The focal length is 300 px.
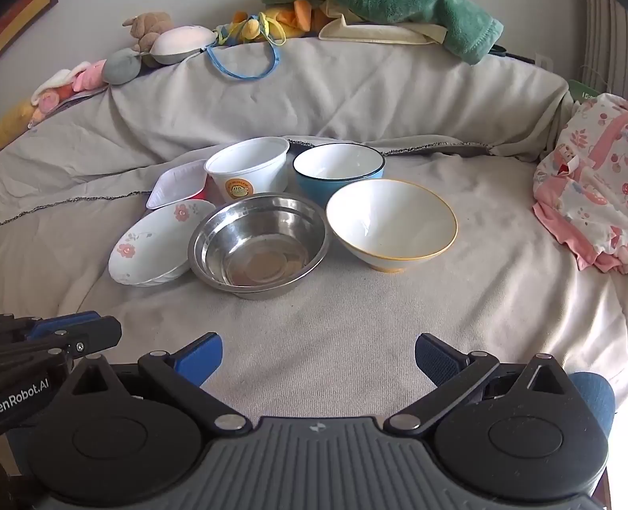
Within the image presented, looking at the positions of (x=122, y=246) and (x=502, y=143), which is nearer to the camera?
(x=122, y=246)

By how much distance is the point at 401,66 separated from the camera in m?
0.559

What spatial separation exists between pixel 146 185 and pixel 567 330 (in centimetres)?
86.7

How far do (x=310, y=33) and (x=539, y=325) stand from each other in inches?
28.31

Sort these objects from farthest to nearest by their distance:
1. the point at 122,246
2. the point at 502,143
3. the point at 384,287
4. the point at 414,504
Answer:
1. the point at 502,143
2. the point at 122,246
3. the point at 384,287
4. the point at 414,504

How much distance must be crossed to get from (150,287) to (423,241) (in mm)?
367

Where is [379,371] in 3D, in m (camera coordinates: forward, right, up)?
(0.264, 0.063, -0.111)

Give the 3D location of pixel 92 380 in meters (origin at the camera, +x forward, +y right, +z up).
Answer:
(0.065, -0.068, -0.037)

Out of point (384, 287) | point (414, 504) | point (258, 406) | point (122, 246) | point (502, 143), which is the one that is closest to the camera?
point (414, 504)

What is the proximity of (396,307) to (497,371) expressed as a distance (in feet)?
0.806

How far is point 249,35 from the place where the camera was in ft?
1.744

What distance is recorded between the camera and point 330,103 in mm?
619

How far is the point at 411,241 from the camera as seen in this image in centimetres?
35.8

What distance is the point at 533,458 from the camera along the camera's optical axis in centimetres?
3.5

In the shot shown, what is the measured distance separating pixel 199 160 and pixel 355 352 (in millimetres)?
516

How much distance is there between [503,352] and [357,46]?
64.7 cm

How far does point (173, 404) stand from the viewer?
62 millimetres

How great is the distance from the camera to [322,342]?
29.3 centimetres

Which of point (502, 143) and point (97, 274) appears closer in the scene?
point (97, 274)

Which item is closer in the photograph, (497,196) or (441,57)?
(497,196)

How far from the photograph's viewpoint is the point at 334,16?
495 millimetres

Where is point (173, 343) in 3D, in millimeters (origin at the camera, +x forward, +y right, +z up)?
(298, -160, -99)

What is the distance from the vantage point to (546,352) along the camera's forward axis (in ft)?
0.794
